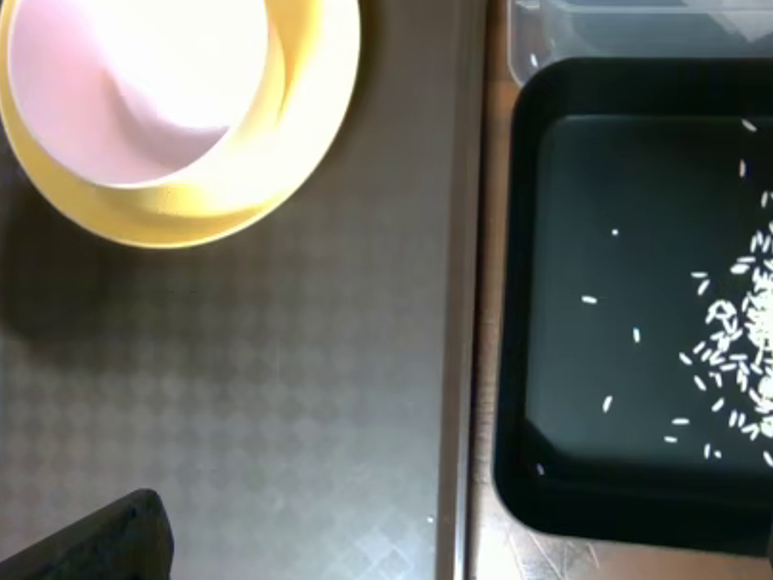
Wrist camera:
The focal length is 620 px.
the plate at column 316, row 14 lateral side relative to the gripper:
left
distance, fingertips to the black tray at column 636, row 138:
22.8 cm
forward gap from the jaw tips along the tool axis to the plate at column 316, row 14:
24.6 cm
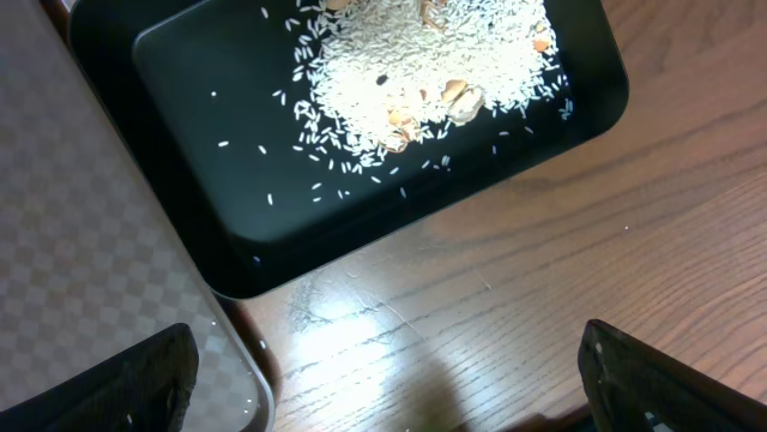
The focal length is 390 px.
the black tray at column 163, row 52 lateral side relative to the gripper:
left
forward gap from the jaw tips along the tool axis to the black tray at column 163, row 52:
19.2 cm
